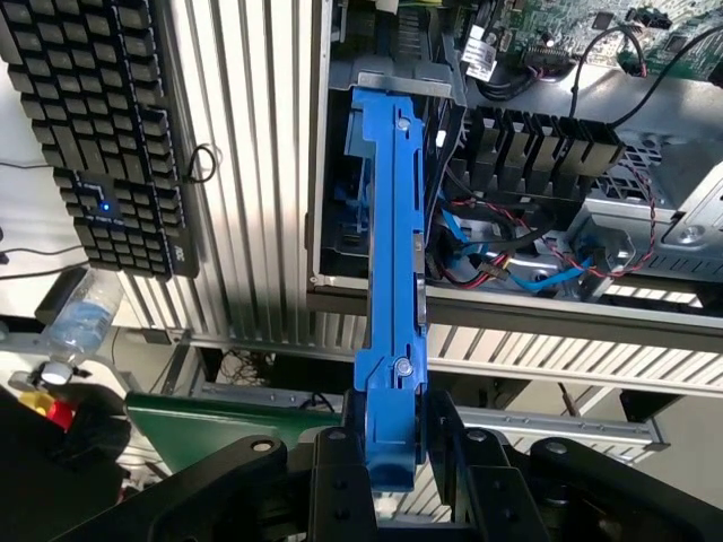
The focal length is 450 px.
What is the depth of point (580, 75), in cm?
34.5
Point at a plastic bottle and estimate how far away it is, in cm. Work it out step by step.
Location: (76, 333)
Endpoints: (60, 313), (102, 342)
Size in pixels = sqrt((102 - 60)^2 + (342 - 313)^2) = 51 px
Real size ≈ 7.1 cm
Distance = focal length * real size / size in pixels = 450 * 7.1 / 51 = 62.6 cm
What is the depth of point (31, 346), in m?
1.098
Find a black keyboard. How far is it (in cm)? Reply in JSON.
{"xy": [84, 59], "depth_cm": 34.2}
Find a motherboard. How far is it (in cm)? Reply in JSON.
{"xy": [556, 28], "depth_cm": 31.6}
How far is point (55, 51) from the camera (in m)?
0.339
